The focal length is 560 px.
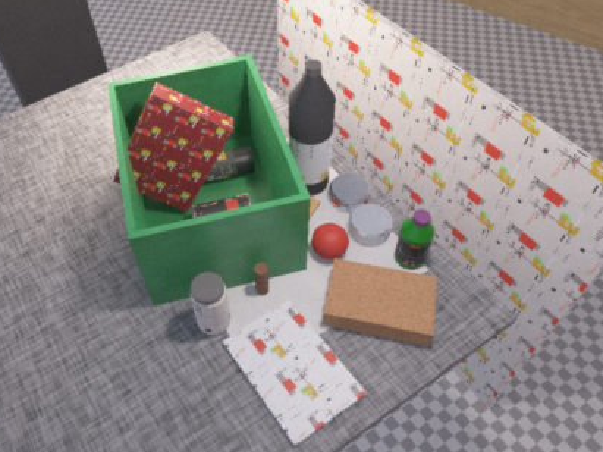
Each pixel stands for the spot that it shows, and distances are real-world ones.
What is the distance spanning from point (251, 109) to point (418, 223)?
453 mm

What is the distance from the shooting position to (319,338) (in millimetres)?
1001

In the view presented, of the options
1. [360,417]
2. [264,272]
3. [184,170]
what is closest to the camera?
[360,417]

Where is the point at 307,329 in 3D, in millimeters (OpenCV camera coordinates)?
(9, 184, 1010)

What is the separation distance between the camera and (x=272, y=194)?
1.203 m

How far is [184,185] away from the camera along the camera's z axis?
3.640 feet

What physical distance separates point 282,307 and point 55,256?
1.570ft

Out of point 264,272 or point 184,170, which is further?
point 184,170

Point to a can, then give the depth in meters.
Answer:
(370, 225), 1.120 meters

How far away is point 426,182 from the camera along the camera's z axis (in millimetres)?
1513

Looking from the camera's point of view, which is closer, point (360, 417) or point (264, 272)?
point (360, 417)

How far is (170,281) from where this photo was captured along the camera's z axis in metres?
0.989

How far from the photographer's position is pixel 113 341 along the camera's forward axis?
3.265ft

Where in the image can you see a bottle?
[311,126]

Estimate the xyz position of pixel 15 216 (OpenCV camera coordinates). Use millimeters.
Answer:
(-620, -20, 1156)

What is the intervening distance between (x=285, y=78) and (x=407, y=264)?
99.2 centimetres

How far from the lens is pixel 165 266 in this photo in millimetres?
948

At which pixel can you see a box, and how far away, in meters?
(175, 147), 1.057 meters

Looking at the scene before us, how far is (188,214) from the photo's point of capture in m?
1.165

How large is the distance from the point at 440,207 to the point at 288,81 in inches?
27.03
